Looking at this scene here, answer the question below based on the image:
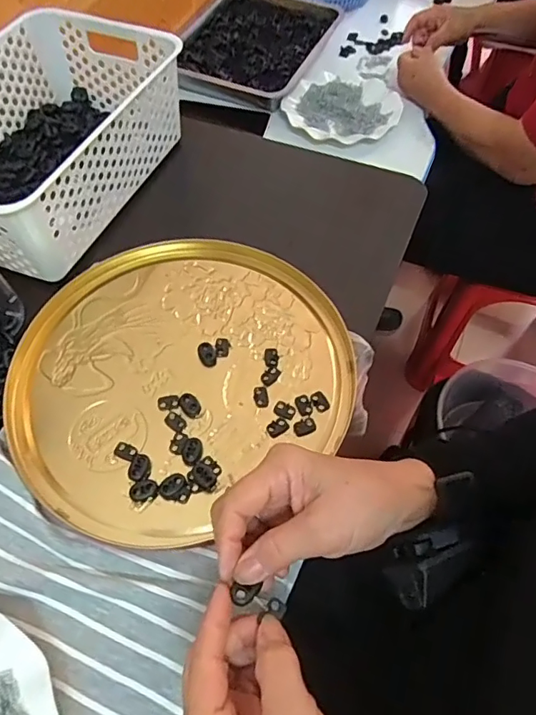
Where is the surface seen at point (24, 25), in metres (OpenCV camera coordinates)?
(-0.289, -0.395, 0.614)

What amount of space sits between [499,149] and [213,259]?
48.7 centimetres

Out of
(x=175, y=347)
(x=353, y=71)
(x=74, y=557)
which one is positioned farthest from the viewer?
(x=353, y=71)

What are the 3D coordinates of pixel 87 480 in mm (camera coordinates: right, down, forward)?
(-143, 98, 412)

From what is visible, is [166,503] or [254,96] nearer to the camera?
[166,503]

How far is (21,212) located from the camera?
1.442 feet

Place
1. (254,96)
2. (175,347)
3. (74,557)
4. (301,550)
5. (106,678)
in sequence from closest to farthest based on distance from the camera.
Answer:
1. (301,550)
2. (106,678)
3. (74,557)
4. (175,347)
5. (254,96)

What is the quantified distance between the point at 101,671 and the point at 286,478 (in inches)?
7.37

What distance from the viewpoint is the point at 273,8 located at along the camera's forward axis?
1.000 m

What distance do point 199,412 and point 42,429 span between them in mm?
131

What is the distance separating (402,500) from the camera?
0.308 m

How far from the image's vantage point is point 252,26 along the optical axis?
97.0cm

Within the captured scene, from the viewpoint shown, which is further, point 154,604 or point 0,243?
point 0,243

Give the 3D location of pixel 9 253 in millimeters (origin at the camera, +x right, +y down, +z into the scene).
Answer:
(-250, -101, 502)

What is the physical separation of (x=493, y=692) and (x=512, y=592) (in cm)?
6.4

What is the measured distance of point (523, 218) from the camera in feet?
2.626

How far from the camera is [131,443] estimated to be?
0.428 metres

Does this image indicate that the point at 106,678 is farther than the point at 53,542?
No

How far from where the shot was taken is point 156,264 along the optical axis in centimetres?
52.6

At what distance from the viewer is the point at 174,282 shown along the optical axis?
0.516m

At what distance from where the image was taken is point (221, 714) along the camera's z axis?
0.256 m

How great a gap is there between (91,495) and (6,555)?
7.1 cm

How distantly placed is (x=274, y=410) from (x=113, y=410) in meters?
0.138
